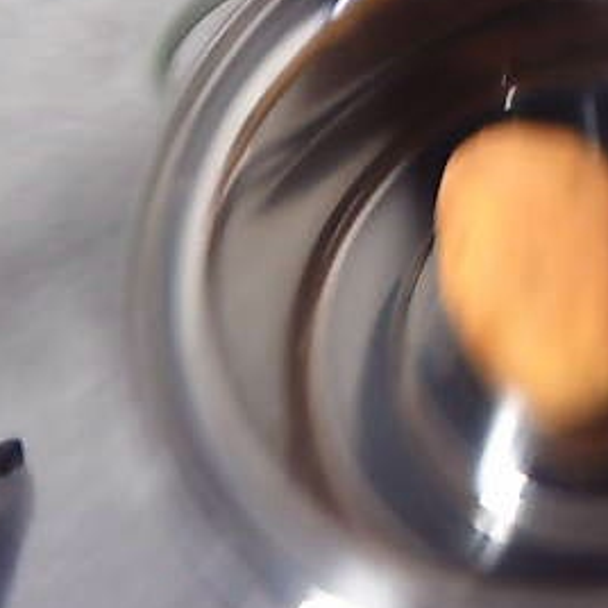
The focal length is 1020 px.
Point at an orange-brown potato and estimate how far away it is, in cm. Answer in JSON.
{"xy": [547, 298], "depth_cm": 27.3}
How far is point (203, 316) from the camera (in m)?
0.283
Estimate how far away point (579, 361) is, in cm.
27.3
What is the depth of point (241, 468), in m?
0.254
